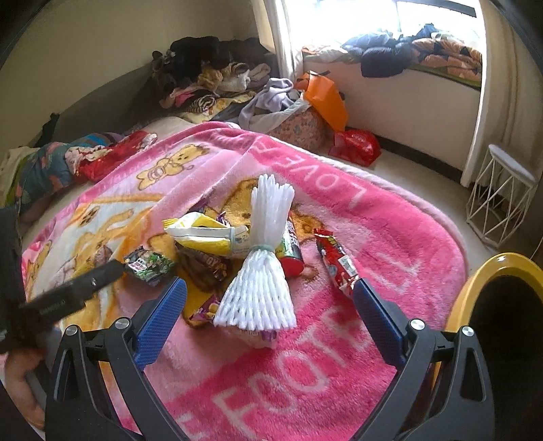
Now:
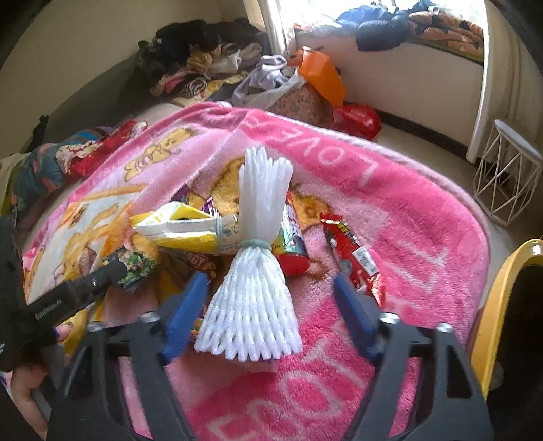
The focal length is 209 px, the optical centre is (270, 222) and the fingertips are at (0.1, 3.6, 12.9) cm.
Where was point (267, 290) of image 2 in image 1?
[271, 280]
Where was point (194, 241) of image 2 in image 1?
[212, 244]
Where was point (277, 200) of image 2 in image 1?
[282, 217]
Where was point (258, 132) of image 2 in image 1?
[265, 156]
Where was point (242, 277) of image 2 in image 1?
[253, 270]
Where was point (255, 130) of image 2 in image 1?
[263, 155]
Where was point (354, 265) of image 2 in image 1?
[338, 269]
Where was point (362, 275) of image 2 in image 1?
[344, 276]
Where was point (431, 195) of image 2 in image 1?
[411, 216]
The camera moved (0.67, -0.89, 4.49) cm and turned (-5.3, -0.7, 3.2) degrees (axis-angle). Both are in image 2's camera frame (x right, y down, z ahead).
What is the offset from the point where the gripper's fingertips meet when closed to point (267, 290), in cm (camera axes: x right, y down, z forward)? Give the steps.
In image 1: (271, 280)
Lens distortion: small
With the camera's turn undone = (271, 280) rotated by (5.3, 0.7, -3.2) degrees = (276, 259)
Shift in y = 259 − 290 = -31 px
Pixels from centre = 259 − 222 = 37 px
Depth = (focal length × move down − pixels from centre × move ahead) / shift = (209 × (-0.89) − 37 × 4.49) / (-31) = (-186.01 − 166.13) / (-31) = -352.14 / (-31) = 11.4 cm
Right of the camera = (x − centre x) × depth / focal length = (267 − 270) × 11.4 / 209 = -0.2 cm
Down from the camera = (y − centre y) × depth / focal length = (290 − 222) × 11.4 / 209 = 3.7 cm
From the fingertips = (right, down, depth) − fingertips = (-0.2, 3.7, 11.4) − (0.1, 3.6, 12.9) = (-0.3, 0.1, -1.5) cm
Between the fingers? yes
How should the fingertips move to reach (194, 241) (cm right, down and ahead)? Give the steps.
In image 1: (212, 244)
Lens distortion: small
With the camera's turn undone = (212, 244) rotated by (5.3, 0.7, -3.2) degrees = (216, 228)
Shift in x = 216 − 194 = 22 px
Pixels from centre = 216 − 270 = -54 px
Depth = (focal length × move right − pixels from centre × move ahead) / shift = (209 × 0.67 − (-54) × 4.49) / 22 = (140.03 − (-242.46)) / 22 = 382.49 / 22 = 17.4 cm
Right of the camera ≈ -6.6 cm
Down from the camera ≈ 1.6 cm
From the fingertips = (right, down, depth) − fingertips = (-6.6, 1.6, 17.4) − (0.1, 3.6, 12.9) = (-6.7, -2.0, 4.5) cm
Between the fingers? no
